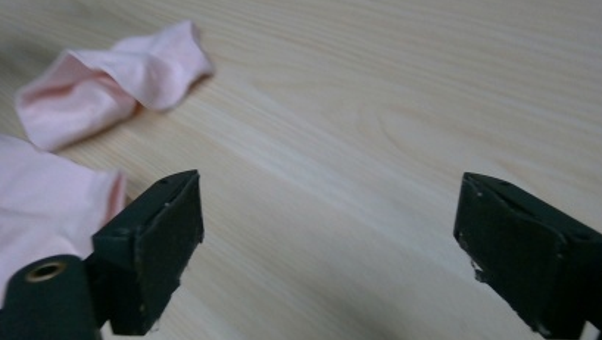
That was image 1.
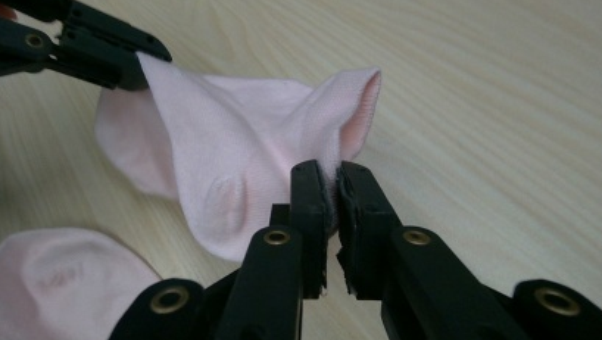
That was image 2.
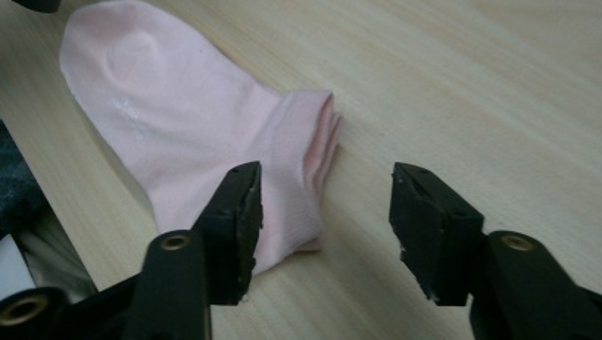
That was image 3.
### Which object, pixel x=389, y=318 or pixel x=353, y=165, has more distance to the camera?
Pixel x=353, y=165 is more distant.

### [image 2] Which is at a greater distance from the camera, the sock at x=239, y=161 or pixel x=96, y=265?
The more distant is pixel x=96, y=265.

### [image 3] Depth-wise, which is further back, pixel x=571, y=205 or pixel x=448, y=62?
I'd go with pixel x=448, y=62.

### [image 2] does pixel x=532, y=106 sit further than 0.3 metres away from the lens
No.

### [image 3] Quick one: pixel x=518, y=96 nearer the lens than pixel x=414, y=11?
Yes.

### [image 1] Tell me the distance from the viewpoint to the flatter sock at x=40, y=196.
0.189 metres or so.

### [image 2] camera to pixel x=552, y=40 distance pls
Estimated at 0.198 metres.

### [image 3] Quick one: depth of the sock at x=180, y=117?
Maybe 0.170 metres.

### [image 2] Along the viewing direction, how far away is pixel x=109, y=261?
Roughly 0.175 metres.

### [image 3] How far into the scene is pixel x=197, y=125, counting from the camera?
The depth is 0.167 metres.

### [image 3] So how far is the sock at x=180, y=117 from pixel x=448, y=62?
0.143 metres

